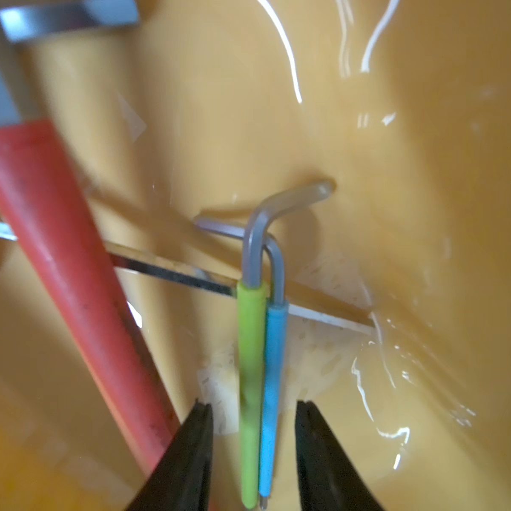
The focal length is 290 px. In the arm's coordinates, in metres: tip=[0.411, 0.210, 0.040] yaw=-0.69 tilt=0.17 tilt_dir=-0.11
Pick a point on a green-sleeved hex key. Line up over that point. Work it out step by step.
Green-sleeved hex key: pixel (251, 375)
Where the gripper would land: (255, 400)
Error right in the picture ≈ -0.001 m
Error up in the picture ≈ 0.012 m
Picture right, in the arm's axes = (cos(yaw), sin(yaw)) = (cos(-0.69), sin(-0.69)) = (0.771, -0.637)
Picture up, in the arm's axes = (-sin(yaw), cos(yaw)) = (0.637, 0.771)
Move = error right × picture right + error up × picture up = -0.001 × (0.771, -0.637) + 0.012 × (0.637, 0.771) = (0.007, 0.010) m
New position = tip + move = (0.411, 0.210) + (0.007, 0.010) = (0.418, 0.220) m
Distance to move = √(0.007² + 0.010²) = 0.012 m
Already lined up (within 0.02 m)? 0.012 < 0.02, so yes
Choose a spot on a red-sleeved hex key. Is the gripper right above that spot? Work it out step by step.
Red-sleeved hex key: pixel (64, 275)
Where the gripper would land: (255, 400)
Error right in the picture ≈ -0.042 m
Error up in the picture ≈ 0.056 m
Picture right, in the arm's axes = (cos(yaw), sin(yaw)) = (cos(-0.69), sin(-0.69)) = (0.771, -0.637)
Picture up, in the arm's axes = (-sin(yaw), cos(yaw)) = (0.637, 0.771)
Move = error right × picture right + error up × picture up = -0.042 × (0.771, -0.637) + 0.056 × (0.637, 0.771) = (0.003, 0.070) m
New position = tip + move = (0.411, 0.210) + (0.003, 0.070) = (0.414, 0.280) m
Distance to move = √(0.003² + 0.070²) = 0.070 m
Lined up (within 0.02 m)? 0.070 ≥ 0.02, so no
